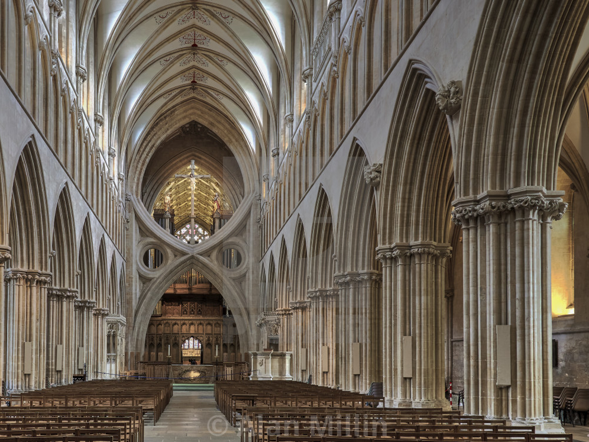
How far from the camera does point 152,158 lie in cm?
5025

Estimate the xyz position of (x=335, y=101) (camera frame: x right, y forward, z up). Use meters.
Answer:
(1.29, 23.37, 3.74)

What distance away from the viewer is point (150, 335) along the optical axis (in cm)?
5088

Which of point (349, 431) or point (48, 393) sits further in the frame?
point (48, 393)

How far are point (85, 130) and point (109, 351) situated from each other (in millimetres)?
14494

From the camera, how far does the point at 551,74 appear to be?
11.3 meters

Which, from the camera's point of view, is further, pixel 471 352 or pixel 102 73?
pixel 102 73

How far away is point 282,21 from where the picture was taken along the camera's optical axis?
3153 cm

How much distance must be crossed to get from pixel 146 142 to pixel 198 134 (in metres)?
4.80

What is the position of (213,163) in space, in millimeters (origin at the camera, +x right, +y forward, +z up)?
(-5497, 50830, 3906)

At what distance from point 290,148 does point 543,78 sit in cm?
2205

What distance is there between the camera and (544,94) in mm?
11371

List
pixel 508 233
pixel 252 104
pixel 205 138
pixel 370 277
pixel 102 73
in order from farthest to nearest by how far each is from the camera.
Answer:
1. pixel 205 138
2. pixel 252 104
3. pixel 102 73
4. pixel 370 277
5. pixel 508 233

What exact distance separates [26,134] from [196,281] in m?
34.2

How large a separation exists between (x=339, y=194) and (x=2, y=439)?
51.3 ft

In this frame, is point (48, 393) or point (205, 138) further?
point (205, 138)

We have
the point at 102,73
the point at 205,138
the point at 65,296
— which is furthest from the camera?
the point at 205,138

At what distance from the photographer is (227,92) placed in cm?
4189

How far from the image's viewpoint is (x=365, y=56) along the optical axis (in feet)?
63.3

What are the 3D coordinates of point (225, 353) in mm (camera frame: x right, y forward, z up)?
(-4639, 50265, -8920)

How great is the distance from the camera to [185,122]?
150ft

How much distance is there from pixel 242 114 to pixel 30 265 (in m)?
23.4

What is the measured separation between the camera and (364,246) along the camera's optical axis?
21.0m
